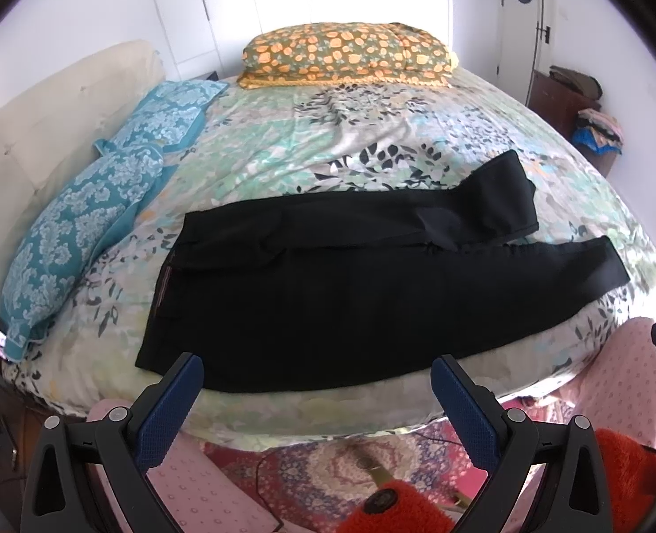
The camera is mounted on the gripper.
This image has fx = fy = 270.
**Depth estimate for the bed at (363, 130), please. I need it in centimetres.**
~69.4 centimetres

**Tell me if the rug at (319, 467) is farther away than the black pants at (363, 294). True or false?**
True

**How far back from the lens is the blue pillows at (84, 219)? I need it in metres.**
~0.478 metres

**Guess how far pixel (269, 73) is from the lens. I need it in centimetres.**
~93.8 centimetres

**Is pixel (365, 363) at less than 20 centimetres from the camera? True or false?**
False

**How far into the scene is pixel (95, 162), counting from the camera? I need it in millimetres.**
~593 millimetres

